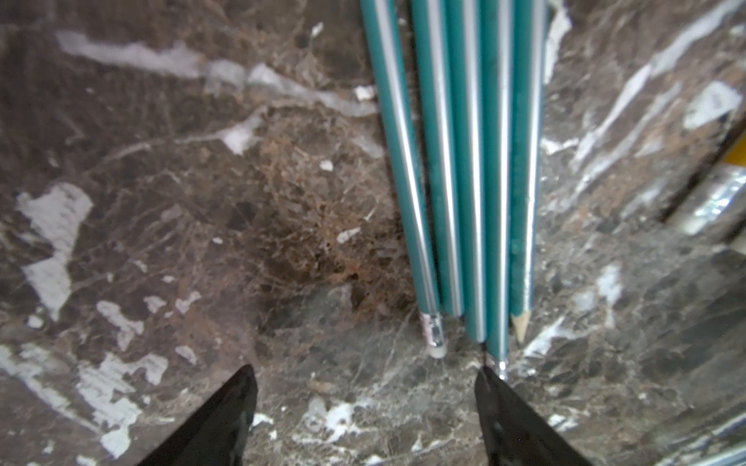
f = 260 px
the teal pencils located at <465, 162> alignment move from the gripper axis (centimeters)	right by 3 and up by 7
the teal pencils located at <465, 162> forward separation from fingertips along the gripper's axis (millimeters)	7
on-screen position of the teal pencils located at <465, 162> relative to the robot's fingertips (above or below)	above
